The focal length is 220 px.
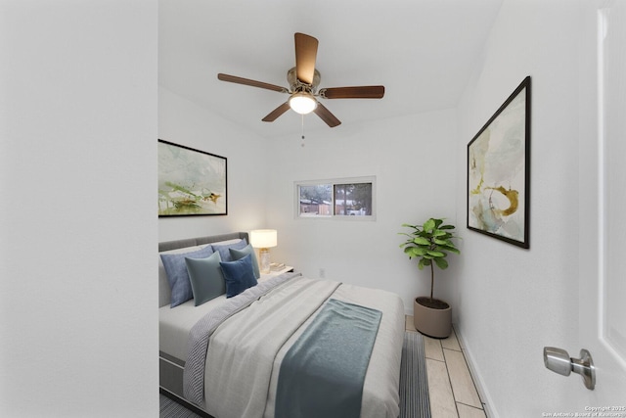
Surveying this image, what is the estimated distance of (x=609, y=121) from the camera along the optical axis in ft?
1.59

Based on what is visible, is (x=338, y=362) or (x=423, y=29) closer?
(x=338, y=362)

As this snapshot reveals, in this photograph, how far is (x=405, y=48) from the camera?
1686 mm

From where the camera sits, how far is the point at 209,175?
273cm

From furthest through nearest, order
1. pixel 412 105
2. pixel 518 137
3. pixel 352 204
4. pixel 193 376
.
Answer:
pixel 352 204 > pixel 412 105 > pixel 193 376 > pixel 518 137

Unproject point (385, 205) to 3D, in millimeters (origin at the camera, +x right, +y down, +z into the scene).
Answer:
(995, -53, 3004)

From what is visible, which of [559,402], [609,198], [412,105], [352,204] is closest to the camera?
[609,198]

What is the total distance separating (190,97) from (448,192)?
3.22m

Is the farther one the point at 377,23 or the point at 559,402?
the point at 377,23

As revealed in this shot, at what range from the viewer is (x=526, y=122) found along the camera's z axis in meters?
1.08

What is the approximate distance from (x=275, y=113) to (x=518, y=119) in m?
1.79

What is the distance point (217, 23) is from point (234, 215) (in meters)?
2.18

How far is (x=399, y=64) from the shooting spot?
187 cm

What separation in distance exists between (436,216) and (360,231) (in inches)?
38.7

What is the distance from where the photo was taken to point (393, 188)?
9.72 feet

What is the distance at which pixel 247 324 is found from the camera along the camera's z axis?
4.99ft

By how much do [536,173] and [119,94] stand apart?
158 cm

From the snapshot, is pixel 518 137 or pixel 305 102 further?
pixel 305 102

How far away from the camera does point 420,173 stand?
112 inches

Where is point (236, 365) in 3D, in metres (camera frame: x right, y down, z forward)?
(-0.45, 0.92, 1.30)

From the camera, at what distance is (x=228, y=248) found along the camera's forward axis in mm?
2510

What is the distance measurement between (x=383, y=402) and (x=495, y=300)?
103cm

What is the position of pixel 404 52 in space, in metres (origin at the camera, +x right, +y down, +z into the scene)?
(0.72, -1.23, 1.73)
